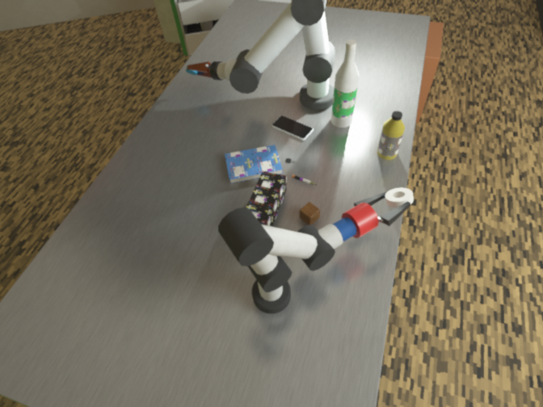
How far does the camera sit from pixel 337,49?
Roughly 1.65 m.

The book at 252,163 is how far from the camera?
Roughly 1.23 m.

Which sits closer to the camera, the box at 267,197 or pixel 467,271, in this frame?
The box at 267,197.

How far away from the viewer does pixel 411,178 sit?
Roughly 2.24 m.

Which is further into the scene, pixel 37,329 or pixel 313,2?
Pixel 313,2.

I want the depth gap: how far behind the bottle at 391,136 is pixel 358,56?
Roughly 0.45 m.

